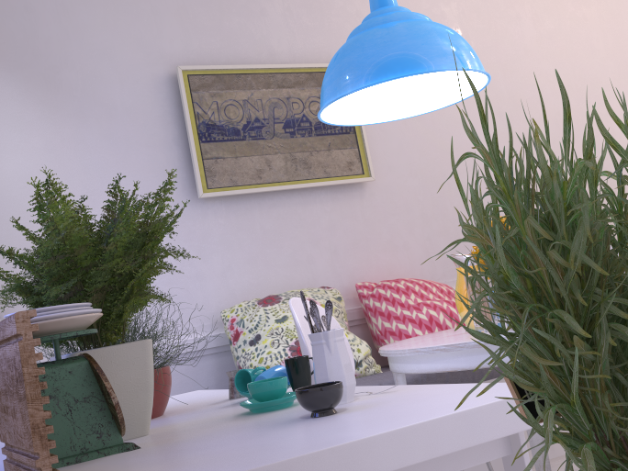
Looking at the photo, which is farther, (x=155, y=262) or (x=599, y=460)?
(x=155, y=262)

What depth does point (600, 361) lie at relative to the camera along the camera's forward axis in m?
0.39

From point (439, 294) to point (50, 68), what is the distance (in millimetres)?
2058

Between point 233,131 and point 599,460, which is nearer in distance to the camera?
point 599,460

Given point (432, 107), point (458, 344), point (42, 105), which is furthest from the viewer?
point (42, 105)

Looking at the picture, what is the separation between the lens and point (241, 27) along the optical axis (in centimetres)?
403

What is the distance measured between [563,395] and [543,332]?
5 cm

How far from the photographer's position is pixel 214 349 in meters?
3.64

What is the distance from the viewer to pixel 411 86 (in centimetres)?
290

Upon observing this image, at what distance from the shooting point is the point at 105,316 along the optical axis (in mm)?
1500

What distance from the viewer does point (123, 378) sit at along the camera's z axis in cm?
148

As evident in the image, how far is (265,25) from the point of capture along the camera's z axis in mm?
4095

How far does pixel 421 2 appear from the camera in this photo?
4628 millimetres

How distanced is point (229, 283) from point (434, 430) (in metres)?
2.72

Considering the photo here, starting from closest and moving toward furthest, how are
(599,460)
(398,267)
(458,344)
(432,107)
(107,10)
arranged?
(599,460), (458,344), (432,107), (107,10), (398,267)

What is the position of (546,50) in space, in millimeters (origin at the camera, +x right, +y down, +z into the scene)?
(1428, -1140, 5051)

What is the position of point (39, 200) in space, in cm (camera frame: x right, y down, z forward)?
(-46, -6, 135)

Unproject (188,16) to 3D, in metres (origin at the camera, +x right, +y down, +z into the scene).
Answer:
(-0.60, -1.05, 3.89)

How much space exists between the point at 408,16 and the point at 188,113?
1462 millimetres

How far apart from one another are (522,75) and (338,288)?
6.17 feet

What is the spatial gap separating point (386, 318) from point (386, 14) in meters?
1.60

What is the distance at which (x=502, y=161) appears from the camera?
400 mm

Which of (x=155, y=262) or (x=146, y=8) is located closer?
(x=155, y=262)
